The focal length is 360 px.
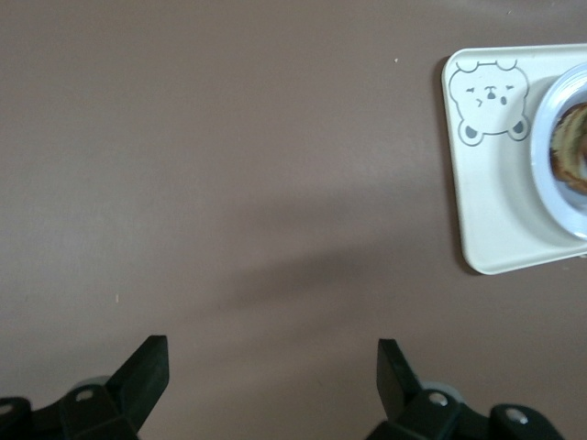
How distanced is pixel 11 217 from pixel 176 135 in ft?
0.537

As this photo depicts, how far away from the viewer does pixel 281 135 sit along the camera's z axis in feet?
1.223

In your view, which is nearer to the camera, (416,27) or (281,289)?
(281,289)

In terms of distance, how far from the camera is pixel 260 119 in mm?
368

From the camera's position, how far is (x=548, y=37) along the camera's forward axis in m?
0.450

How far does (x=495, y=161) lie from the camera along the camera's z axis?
43.2 cm

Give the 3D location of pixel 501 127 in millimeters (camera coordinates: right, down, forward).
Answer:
(252, -118, 434)

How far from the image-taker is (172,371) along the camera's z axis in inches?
13.77

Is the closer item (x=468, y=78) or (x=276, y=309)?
(x=276, y=309)

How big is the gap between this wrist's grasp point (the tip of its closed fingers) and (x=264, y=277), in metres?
0.207

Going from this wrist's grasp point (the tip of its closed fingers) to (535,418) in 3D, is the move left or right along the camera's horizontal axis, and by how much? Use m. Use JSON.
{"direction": "right", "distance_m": 0.075}

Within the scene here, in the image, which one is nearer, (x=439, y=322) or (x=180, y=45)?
(x=180, y=45)

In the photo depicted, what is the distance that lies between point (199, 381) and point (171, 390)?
1.10 inches

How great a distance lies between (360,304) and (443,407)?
298 millimetres

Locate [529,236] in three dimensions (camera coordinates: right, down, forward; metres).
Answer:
(0.293, 0.015, 0.443)

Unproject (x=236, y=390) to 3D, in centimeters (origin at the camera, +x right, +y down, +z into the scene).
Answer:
(-6.2, 17.1, 36.4)

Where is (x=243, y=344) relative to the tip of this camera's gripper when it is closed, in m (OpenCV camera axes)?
(-0.044, 0.062, 0.201)

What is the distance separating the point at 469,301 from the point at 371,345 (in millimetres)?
134

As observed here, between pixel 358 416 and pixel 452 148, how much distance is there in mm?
325

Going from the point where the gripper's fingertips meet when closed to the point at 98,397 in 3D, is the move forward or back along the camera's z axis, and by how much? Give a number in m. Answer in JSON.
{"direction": "back", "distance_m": 0.060}

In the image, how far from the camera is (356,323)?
1.292ft

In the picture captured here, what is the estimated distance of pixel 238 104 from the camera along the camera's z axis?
36.2cm

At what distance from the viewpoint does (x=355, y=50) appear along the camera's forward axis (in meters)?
0.391

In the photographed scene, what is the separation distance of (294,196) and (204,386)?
0.214m

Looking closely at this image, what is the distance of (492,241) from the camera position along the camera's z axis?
430mm
